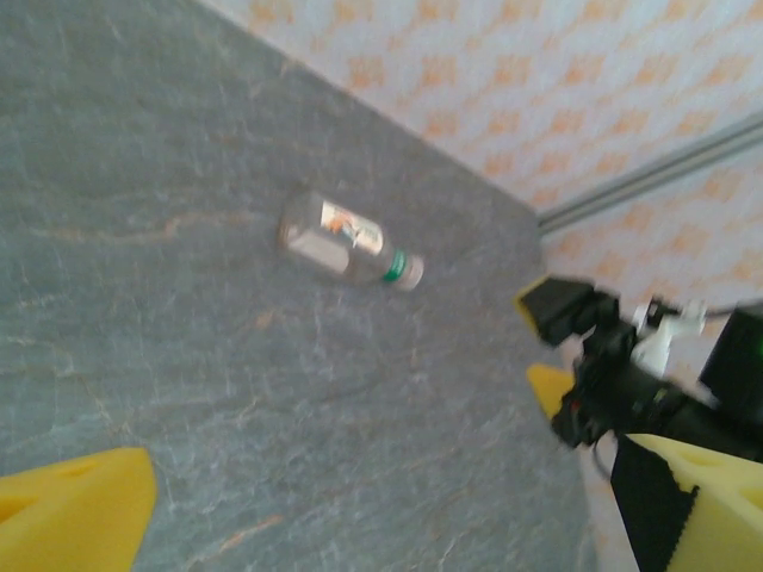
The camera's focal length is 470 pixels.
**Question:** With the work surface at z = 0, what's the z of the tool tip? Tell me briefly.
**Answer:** The drop is 11.8 inches.

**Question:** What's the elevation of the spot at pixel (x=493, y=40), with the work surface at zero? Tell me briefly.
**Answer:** Its height is 6.7 inches.

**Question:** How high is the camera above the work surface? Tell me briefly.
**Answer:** It's 14.7 inches up.

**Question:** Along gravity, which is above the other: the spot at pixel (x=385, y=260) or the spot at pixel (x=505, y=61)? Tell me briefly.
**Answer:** The spot at pixel (x=505, y=61) is higher.

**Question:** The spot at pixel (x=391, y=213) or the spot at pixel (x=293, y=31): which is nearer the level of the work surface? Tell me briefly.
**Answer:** It's the spot at pixel (x=391, y=213).

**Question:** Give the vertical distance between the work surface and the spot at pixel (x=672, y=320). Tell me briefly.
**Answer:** Its height is 10.3 inches.

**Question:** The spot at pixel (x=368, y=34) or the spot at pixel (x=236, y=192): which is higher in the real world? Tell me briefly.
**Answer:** It's the spot at pixel (x=368, y=34).

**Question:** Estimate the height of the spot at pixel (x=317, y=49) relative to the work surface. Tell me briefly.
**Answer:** It's 0.9 inches up.

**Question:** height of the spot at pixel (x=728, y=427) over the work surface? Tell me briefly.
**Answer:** It's 11.4 inches up.

